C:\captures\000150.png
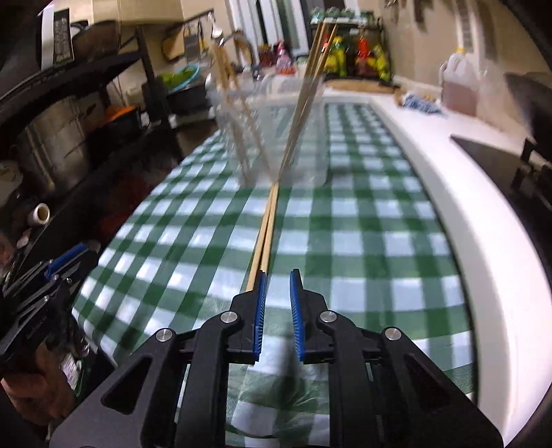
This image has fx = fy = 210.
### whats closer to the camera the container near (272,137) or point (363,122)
The container near (272,137), I think.

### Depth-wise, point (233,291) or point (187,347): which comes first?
Closer: point (187,347)

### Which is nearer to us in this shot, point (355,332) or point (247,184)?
Closer: point (355,332)

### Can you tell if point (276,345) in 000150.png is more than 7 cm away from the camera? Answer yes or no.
Yes

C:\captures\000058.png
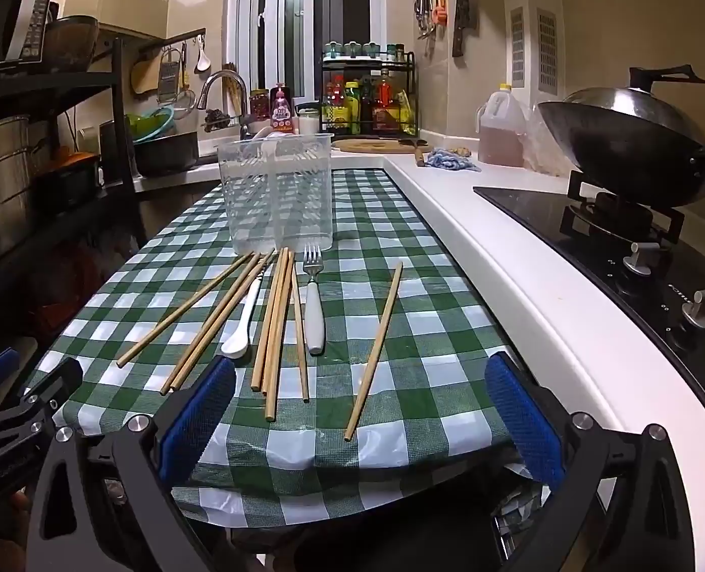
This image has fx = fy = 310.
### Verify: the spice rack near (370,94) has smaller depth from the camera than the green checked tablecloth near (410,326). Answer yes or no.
No

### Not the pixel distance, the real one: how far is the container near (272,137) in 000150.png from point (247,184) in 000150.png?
Looks like 8.8 cm.

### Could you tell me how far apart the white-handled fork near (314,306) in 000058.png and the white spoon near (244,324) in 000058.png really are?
Close to 7.0 cm.

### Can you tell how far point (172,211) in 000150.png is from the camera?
The camera is 31.4 cm from point (172,211) in 000150.png.

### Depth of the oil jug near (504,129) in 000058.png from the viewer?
Its depth is about 72.1 cm.

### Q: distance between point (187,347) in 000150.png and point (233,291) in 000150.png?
The distance is about 13.1 cm.

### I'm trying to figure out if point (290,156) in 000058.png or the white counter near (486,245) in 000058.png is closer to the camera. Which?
It looks like the white counter near (486,245) in 000058.png is nearer.

